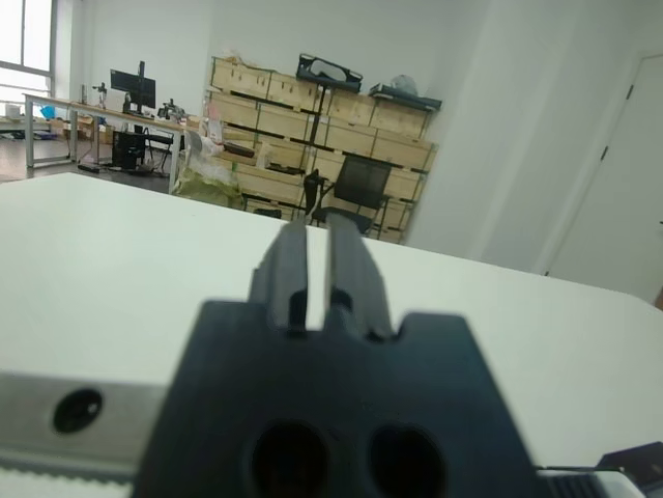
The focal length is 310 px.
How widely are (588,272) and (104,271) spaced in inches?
110.63

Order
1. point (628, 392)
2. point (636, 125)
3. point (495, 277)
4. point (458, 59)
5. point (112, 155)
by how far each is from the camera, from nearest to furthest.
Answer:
point (628, 392) < point (495, 277) < point (636, 125) < point (458, 59) < point (112, 155)

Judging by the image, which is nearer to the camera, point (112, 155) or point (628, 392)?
point (628, 392)

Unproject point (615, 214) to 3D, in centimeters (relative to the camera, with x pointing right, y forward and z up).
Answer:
(204.2, 202.0, 24.4)

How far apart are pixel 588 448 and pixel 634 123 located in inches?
112.87

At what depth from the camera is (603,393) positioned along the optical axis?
0.31 m

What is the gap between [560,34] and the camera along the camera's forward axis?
7.034 ft

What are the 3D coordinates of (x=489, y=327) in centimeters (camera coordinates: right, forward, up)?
(23.1, 40.0, -10.1)

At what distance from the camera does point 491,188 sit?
2480 mm

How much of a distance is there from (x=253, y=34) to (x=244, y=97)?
0.66 metres

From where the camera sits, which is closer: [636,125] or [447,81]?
[636,125]

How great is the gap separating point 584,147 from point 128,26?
428.5 cm

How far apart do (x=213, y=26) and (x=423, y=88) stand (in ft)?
6.67

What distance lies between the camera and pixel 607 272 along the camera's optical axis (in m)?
1.99

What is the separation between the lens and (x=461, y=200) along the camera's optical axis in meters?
2.56

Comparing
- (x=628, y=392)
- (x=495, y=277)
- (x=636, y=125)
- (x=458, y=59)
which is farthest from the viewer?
(x=458, y=59)

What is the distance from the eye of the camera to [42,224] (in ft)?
1.29

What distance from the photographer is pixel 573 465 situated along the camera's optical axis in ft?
0.70

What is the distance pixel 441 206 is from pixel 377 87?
1.14 m

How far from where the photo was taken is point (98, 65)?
3.21 meters

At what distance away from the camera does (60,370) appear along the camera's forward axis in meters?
0.20

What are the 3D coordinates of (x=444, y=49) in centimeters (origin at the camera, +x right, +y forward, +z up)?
(117.7, 272.0, 179.8)

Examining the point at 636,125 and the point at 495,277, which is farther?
the point at 636,125
